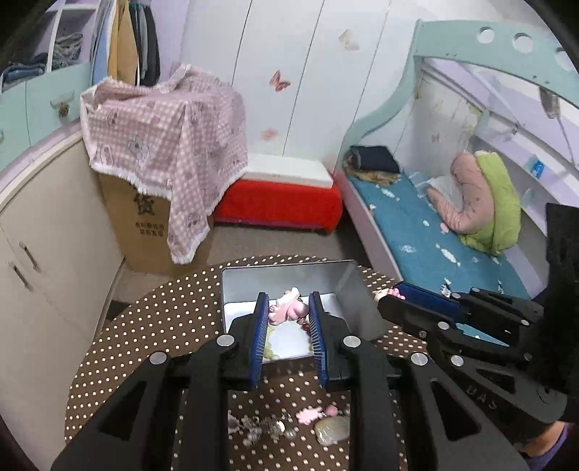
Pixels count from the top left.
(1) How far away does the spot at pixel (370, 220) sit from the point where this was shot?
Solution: I'd say 41.2 in.
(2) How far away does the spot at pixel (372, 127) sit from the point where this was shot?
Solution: I'd say 51.4 in.
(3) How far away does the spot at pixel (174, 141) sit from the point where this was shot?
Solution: I'd say 22.5 in.
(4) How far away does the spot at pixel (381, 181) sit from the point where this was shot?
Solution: I'd say 50.3 in.
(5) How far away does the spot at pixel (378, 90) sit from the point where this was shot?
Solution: I'd say 44.7 in.
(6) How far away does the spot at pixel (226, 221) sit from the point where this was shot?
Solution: I'd say 52.8 in.
